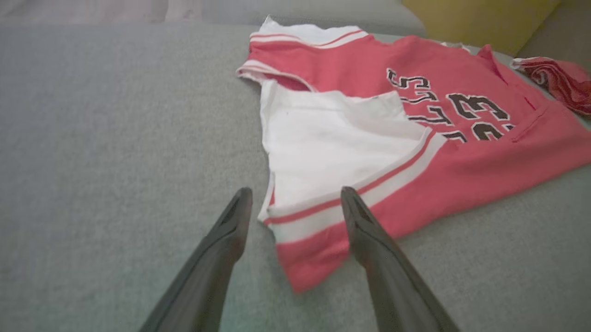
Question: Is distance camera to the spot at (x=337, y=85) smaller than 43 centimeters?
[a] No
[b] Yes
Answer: b

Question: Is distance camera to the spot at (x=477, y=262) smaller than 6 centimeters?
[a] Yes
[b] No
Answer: b

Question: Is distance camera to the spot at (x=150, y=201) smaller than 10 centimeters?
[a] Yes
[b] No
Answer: b

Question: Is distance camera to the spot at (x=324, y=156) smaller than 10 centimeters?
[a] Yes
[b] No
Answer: b

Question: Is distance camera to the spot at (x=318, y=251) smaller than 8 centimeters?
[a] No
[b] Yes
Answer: a

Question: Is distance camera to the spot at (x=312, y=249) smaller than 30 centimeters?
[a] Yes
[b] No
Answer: a

